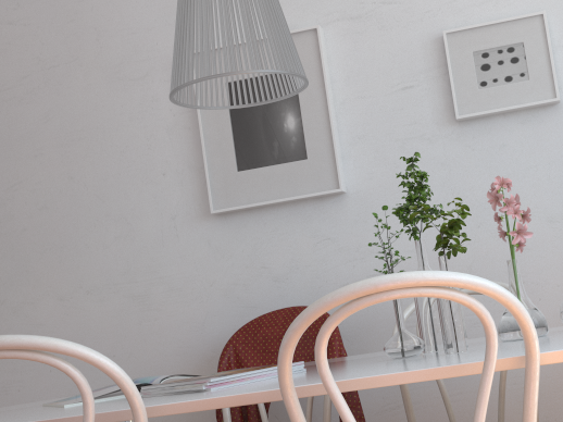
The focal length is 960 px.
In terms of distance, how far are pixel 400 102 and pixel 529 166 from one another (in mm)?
445

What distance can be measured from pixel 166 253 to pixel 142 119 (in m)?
0.45

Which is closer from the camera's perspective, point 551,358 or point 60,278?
point 551,358

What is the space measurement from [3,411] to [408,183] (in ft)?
3.49

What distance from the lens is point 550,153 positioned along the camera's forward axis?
111 inches

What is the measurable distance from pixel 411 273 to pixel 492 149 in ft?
5.30

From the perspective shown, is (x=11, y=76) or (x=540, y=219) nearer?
(x=540, y=219)

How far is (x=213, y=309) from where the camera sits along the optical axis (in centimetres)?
309

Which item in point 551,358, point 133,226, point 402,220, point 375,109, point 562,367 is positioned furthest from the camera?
point 133,226

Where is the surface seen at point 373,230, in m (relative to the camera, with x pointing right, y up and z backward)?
(0.28, -0.06, -2.95)

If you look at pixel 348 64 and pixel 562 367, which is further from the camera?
pixel 348 64

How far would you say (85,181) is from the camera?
3.25 meters

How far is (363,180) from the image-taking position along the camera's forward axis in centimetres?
298

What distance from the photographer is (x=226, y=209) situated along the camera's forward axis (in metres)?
3.05

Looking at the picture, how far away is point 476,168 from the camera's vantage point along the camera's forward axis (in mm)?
2873

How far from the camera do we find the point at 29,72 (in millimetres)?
3344

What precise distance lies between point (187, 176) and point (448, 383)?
1.06 m

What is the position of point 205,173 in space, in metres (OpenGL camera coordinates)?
(-0.23, 0.12, -3.08)

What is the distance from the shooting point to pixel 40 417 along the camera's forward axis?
1.78 metres

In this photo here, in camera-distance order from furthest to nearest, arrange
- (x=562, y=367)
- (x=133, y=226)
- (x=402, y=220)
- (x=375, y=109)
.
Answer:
(x=133, y=226) → (x=375, y=109) → (x=562, y=367) → (x=402, y=220)

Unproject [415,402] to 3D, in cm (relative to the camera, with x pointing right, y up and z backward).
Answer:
(40, -58, -288)

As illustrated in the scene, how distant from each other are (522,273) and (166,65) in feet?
4.34

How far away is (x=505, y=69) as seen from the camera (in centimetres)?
283
